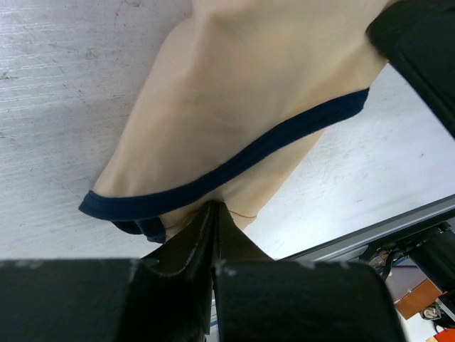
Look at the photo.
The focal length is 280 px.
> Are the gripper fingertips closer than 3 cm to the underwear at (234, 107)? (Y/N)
N.
